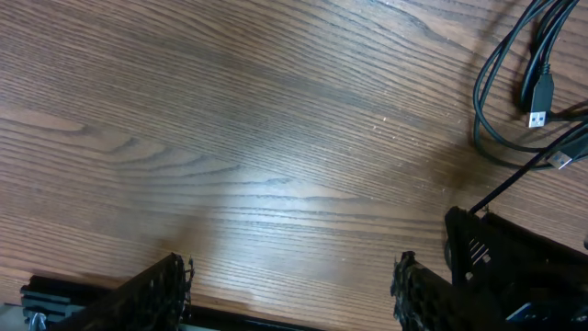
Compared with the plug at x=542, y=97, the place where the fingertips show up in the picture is lower.
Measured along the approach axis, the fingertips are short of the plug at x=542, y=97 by 16 cm.
